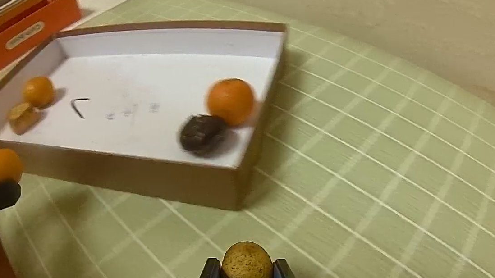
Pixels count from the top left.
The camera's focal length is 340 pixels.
Q: If the camera may only move in a straight line, which of the speckled yellow-green fruit at (245,274) or the dark round fruit at (203,134) is the longer trip to bump?
A. the dark round fruit
B. the speckled yellow-green fruit
A: A. the dark round fruit
Q: If you crop this photo a little at a time from the bottom edge, which of the speckled yellow-green fruit at (245,274) or the dark round fruit at (203,134) gets cut off first?
A. the speckled yellow-green fruit
B. the dark round fruit
A: A. the speckled yellow-green fruit
